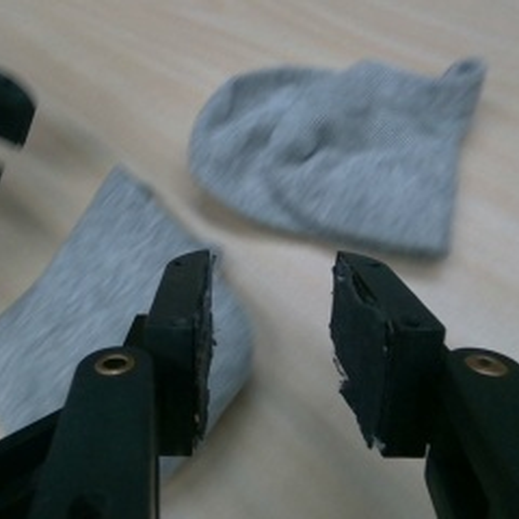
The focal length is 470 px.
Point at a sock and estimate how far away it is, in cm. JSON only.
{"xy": [336, 171], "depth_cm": 16.5}
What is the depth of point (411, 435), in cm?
7.4
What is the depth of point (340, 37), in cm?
21.2
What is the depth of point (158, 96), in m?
0.214
